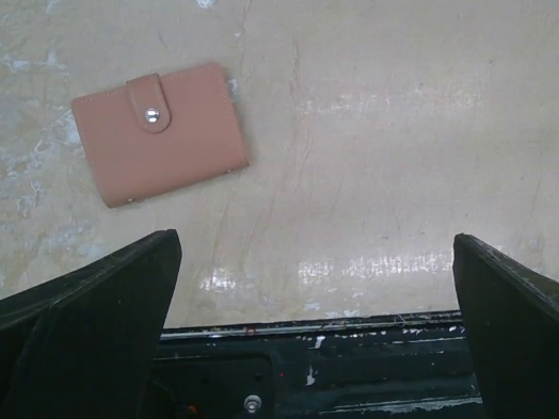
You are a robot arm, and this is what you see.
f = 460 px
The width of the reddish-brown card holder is 10.4 centimetres.
